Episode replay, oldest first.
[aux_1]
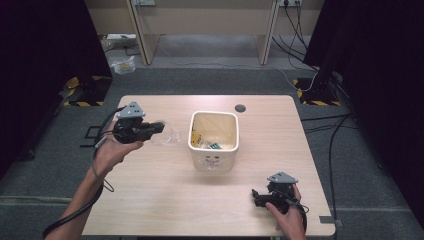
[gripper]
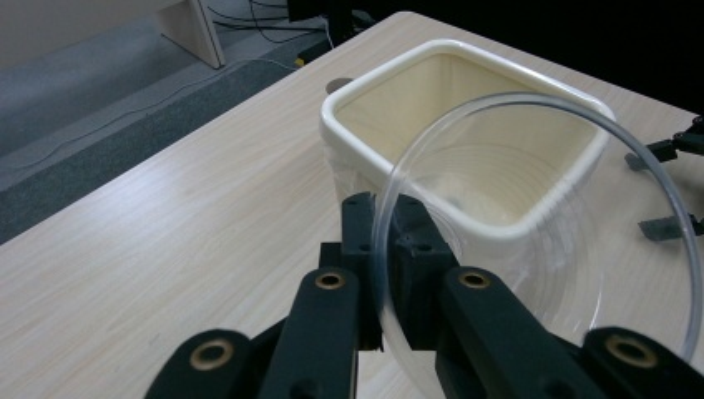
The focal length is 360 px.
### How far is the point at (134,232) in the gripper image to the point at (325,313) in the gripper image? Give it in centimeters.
38.1 cm

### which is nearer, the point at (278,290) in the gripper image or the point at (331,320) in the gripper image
the point at (331,320) in the gripper image

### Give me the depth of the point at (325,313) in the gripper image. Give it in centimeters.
6.4 cm

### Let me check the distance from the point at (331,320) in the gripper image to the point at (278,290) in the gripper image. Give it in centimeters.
28.2 cm

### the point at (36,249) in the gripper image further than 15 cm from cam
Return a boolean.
true

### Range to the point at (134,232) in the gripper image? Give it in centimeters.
37.3 cm

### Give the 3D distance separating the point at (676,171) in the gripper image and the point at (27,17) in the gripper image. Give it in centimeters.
166.8 cm

